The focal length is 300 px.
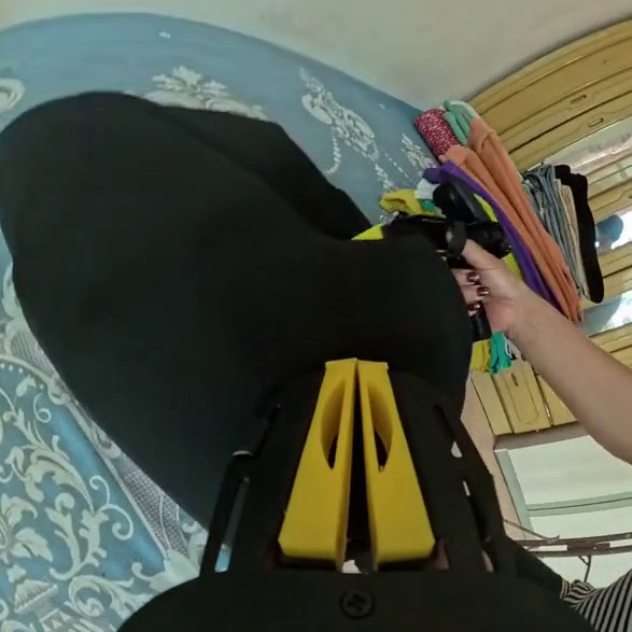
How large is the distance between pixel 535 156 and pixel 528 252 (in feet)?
3.818

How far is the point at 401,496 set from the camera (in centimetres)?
6.3

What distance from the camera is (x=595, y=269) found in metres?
0.604

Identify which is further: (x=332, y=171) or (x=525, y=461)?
(x=525, y=461)

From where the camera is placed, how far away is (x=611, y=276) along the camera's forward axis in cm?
103.0

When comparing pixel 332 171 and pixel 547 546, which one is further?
pixel 547 546

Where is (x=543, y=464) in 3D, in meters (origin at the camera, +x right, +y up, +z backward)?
(1.492, -0.924, -1.441)

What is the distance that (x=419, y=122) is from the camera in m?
1.059

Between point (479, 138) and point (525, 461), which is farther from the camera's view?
point (525, 461)

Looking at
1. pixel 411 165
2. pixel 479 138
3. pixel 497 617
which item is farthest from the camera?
pixel 411 165

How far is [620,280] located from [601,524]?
1.766 meters

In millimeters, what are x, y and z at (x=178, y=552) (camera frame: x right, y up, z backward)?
(-109, -165, -164)

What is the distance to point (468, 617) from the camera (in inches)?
1.20

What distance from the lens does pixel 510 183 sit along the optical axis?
1.506 feet

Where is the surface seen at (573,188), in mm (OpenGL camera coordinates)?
(658, 382, -591)

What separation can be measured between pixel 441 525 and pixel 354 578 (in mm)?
25

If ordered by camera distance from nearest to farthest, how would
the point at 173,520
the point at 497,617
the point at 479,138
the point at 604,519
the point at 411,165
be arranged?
the point at 497,617 → the point at 173,520 → the point at 479,138 → the point at 411,165 → the point at 604,519

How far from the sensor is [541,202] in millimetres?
639

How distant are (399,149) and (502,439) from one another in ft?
6.237

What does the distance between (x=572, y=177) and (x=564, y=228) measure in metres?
0.154

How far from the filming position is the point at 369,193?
57.1 centimetres

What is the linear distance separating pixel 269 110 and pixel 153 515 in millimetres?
609

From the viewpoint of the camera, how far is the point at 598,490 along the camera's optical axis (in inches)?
46.25
